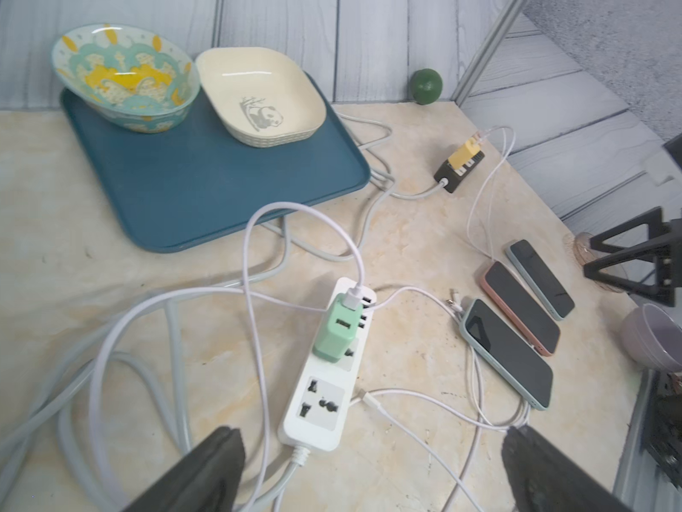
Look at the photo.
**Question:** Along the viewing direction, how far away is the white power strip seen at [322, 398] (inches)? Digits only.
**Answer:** 9.4

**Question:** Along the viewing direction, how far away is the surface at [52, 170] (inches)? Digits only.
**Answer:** 12.0

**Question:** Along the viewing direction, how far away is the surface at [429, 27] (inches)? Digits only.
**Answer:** 22.0

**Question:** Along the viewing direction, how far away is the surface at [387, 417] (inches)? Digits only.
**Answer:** 10.5

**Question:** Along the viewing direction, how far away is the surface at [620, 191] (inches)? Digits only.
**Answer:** 23.6

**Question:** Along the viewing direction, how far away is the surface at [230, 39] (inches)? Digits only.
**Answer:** 15.5

